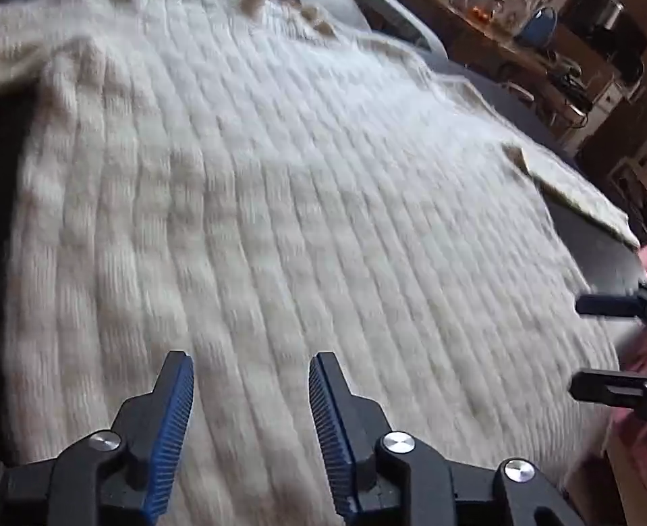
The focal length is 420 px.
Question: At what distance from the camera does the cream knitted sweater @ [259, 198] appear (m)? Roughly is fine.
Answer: Roughly 0.20 m.

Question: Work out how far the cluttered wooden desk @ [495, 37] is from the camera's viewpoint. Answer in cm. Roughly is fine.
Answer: Depth: 114 cm.

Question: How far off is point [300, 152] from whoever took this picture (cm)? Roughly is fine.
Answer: Depth: 24 cm.

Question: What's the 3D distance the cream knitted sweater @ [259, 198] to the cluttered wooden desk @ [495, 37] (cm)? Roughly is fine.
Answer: About 132 cm.

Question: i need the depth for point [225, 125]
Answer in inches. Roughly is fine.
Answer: Roughly 9 in from the viewpoint.

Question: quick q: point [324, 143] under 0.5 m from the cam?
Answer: Yes

